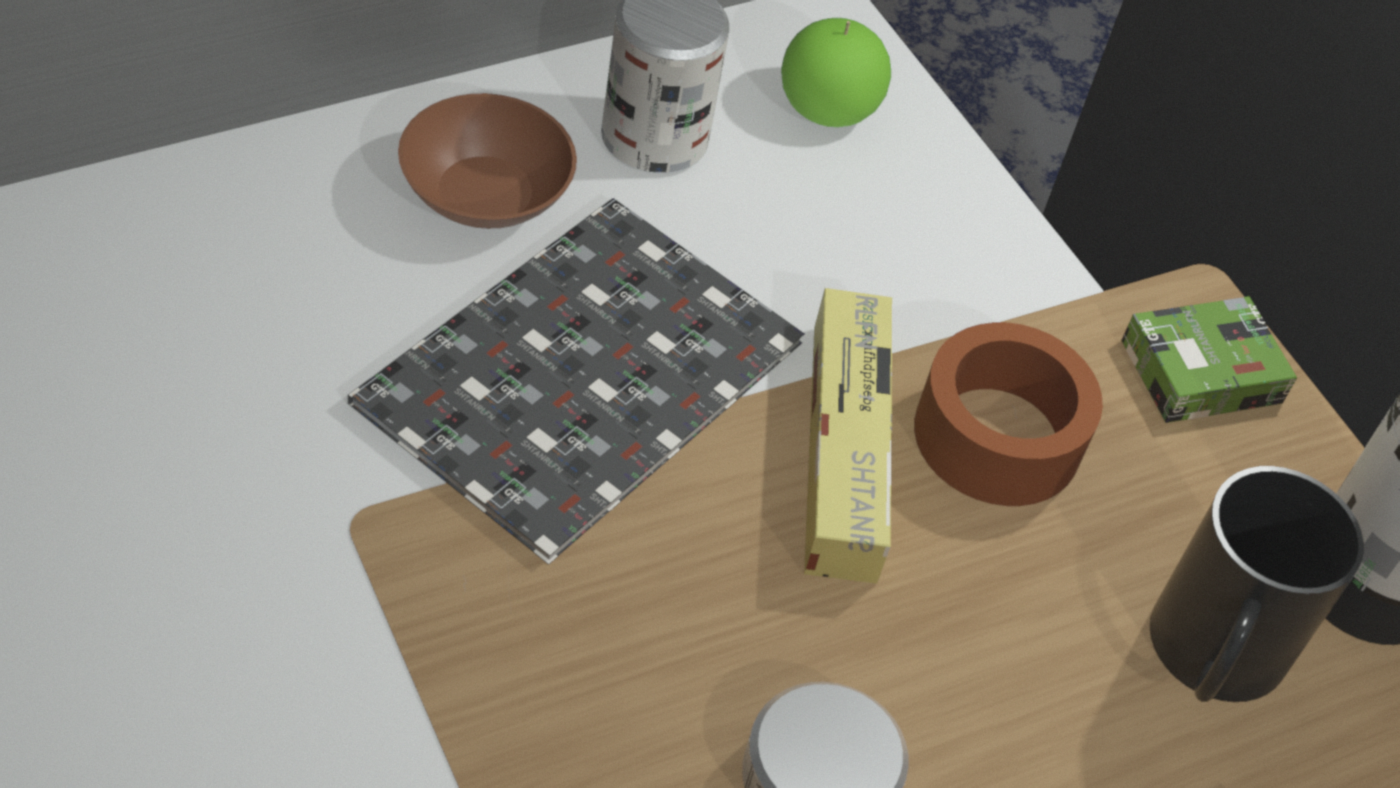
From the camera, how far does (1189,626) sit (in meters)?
1.128

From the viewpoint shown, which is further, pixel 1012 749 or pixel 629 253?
pixel 629 253

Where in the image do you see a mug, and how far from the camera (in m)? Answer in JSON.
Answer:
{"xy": [1243, 605], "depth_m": 1.077}

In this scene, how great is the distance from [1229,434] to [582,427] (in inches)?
16.27

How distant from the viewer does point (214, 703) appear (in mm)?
1069

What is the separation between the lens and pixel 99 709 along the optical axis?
3.471 ft

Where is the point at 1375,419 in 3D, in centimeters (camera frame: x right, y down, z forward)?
(54.2, 2.0, 161.9)

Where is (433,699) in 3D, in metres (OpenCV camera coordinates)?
(-0.143, 0.164, 1.086)

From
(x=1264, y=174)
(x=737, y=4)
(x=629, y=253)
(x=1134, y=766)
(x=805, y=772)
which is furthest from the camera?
(x=1264, y=174)

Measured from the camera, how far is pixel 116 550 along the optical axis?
3.675ft

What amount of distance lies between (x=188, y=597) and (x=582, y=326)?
0.972 feet

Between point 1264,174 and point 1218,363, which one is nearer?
point 1218,363

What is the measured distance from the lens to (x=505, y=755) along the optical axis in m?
1.071

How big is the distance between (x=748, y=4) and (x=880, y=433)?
0.431 m

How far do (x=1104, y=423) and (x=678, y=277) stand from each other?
0.935 ft

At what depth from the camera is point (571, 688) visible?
1102 mm

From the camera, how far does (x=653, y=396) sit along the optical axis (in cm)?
122.5

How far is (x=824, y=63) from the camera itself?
1360 mm
